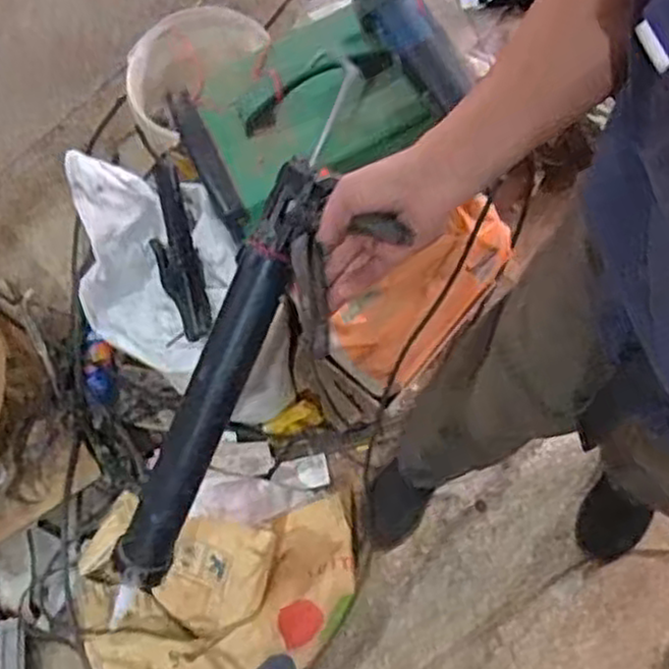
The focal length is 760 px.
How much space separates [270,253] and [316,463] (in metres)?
0.75

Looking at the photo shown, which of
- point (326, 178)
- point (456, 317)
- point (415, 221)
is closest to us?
point (415, 221)

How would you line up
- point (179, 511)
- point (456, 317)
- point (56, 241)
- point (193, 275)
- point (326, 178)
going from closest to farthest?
point (326, 178) < point (179, 511) < point (193, 275) < point (456, 317) < point (56, 241)

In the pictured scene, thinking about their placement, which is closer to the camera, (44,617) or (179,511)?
(179,511)

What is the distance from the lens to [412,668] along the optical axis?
1306mm

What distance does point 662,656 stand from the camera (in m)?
1.27

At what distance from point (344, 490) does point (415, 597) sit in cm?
21.3

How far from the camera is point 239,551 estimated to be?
122.5 centimetres

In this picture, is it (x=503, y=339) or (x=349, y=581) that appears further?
(x=349, y=581)

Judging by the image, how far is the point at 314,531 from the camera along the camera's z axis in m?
1.34

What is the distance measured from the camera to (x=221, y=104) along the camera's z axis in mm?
937

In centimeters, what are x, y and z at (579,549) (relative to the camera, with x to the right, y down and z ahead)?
(42.2, 36.7, 133.1)

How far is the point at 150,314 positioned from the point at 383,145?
508 millimetres

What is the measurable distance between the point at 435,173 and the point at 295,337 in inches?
31.42

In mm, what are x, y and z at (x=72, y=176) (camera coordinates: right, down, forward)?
(-427, -258, 1219)

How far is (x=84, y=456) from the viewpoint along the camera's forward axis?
1.37 m

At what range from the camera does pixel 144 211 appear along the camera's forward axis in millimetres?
1234

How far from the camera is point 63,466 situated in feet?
4.45

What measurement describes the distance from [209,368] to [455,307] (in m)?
0.62

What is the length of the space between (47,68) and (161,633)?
1.42 metres

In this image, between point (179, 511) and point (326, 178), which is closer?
point (326, 178)

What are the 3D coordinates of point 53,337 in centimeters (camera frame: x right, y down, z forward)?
(-55.5, 0.5, 150.1)

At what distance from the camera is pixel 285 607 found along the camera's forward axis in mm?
1258
